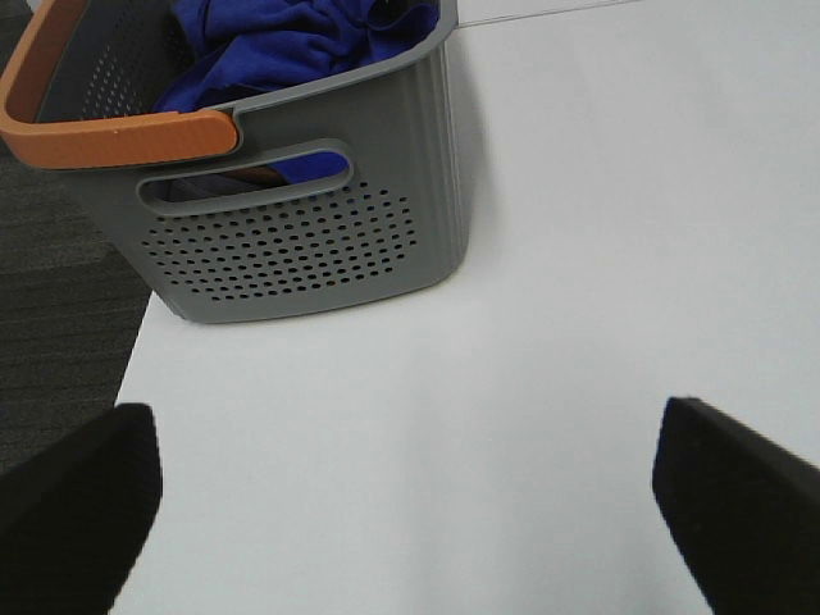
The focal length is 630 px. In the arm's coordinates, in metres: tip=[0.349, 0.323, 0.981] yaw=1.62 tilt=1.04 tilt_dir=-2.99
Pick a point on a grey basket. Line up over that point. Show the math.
Grey basket: pixel (308, 244)
Going straight down, the gripper lands: below the image
Error right in the image ~ -0.089 m
Error up in the image ~ 0.214 m
Image right, in the arm's axes = (cos(yaw), sin(yaw)) = (cos(1.62), sin(1.62)) = (-0.049, 0.999)
Image up, in the arm's axes = (-sin(yaw), cos(yaw)) = (-0.999, -0.049)
Move = error right * image right + error up * image up = -0.089 * (-0.049, 0.999) + 0.214 * (-0.999, -0.049) = (-0.209, -0.099) m
New position = tip + move = (0.349, 0.323) + (-0.209, -0.099) = (0.140, 0.224) m
Distance to move = sqrt((-0.209)**2 + (-0.099)**2) = 0.231 m
Lined up before moving (within 0.02 m)? 0.231 >= 0.02, so no
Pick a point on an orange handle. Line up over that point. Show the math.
Orange handle: pixel (115, 135)
Going straight down, the gripper lands: below the image
Error right in the image ~ -0.154 m
Error up in the image ~ 0.201 m
Image right, in the arm's axes = (cos(yaw), sin(yaw)) = (cos(1.62), sin(1.62)) = (-0.049, 0.999)
Image up, in the arm's axes = (-sin(yaw), cos(yaw)) = (-0.999, -0.049)
Move = error right * image right + error up * image up = -0.154 * (-0.049, 0.999) + 0.201 * (-0.999, -0.049) = (-0.193, -0.164) m
New position = tip + move = (0.349, 0.323) + (-0.193, -0.164) = (0.156, 0.159) m
Distance to move = sqrt((-0.193)**2 + (-0.164)**2) = 0.253 m
Lined up before moving (within 0.02 m)? 0.253 >= 0.02, so no
